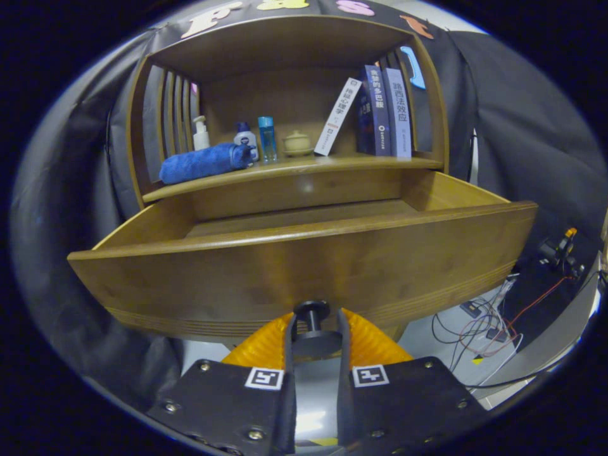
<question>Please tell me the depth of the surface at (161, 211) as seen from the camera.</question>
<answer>29.9 centimeters</answer>
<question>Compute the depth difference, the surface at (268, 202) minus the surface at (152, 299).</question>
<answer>28.8 centimeters</answer>
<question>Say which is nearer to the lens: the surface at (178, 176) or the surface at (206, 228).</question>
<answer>the surface at (178, 176)</answer>
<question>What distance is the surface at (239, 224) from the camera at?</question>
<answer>40.1 centimeters</answer>
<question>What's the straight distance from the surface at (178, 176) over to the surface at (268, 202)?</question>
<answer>19.6 centimeters</answer>
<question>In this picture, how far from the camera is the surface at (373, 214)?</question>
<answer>37.9 centimeters</answer>
